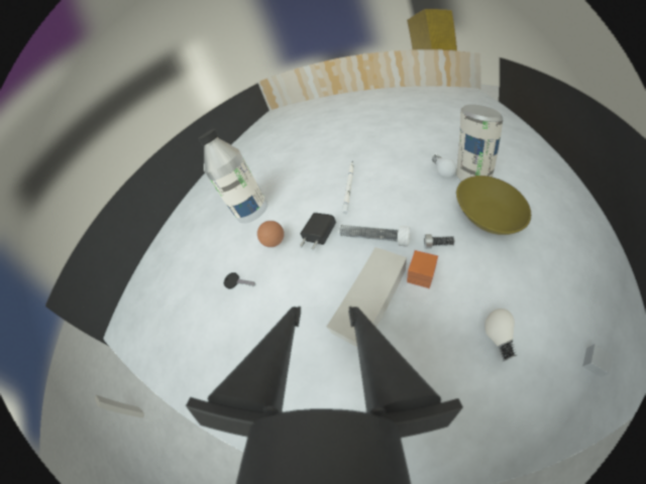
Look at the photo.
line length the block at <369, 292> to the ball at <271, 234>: 15.6 centimeters
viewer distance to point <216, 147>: 28.6 centimeters
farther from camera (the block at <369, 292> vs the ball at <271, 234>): The ball
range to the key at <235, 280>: 29.6 centimeters
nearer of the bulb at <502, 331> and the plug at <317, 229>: The bulb
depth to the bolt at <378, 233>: 26.5 centimeters
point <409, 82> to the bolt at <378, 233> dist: 88.0 centimeters
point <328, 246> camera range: 29.6 centimeters
